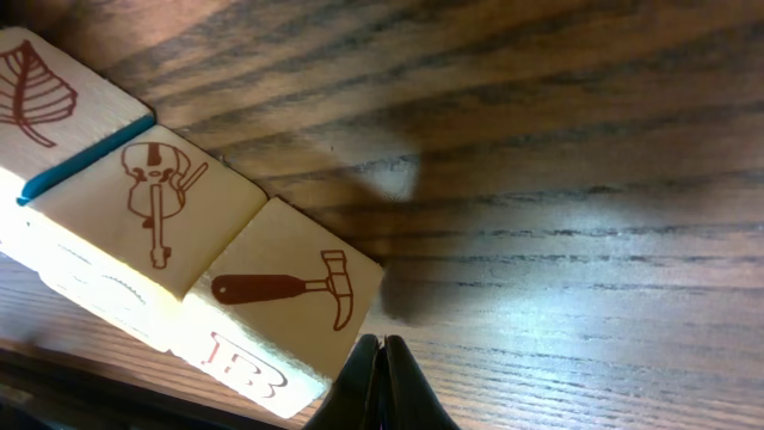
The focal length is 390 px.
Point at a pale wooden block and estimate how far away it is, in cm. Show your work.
Position in the image: (277, 302)
Edge pixels: (212, 266), (347, 356)
Apparent span = √((347 - 212)² + (356 - 266)²) = 162 px
True span ≈ 3.0 cm
Distance from the camera = focal length × true span / apparent span = 390 × 3.0 / 162 = 7.2 cm
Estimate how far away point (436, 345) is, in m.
0.103
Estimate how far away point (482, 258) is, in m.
0.079
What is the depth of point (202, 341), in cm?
7.6
